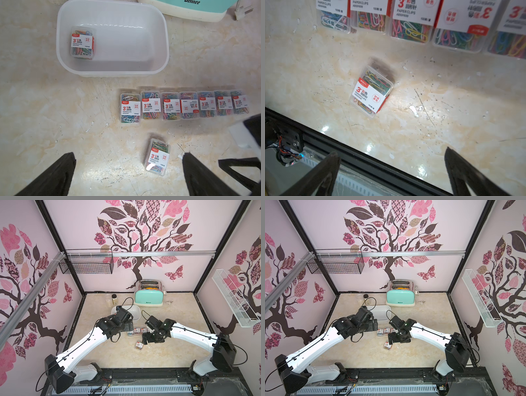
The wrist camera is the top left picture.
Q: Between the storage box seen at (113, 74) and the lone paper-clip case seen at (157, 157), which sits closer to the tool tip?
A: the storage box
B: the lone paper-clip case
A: A
